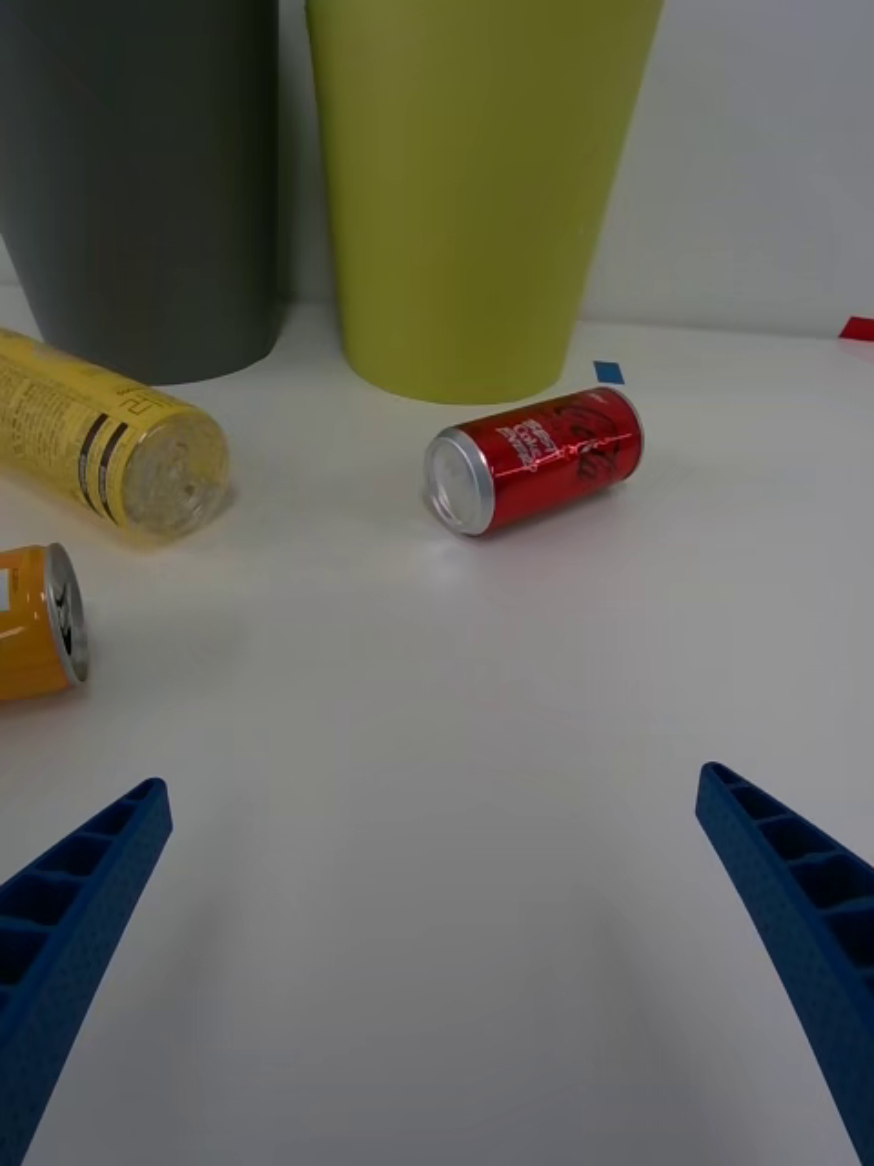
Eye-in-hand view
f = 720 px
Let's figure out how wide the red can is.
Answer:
2.0 inches
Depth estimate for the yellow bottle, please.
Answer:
11.6 inches
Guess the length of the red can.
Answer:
4.6 inches
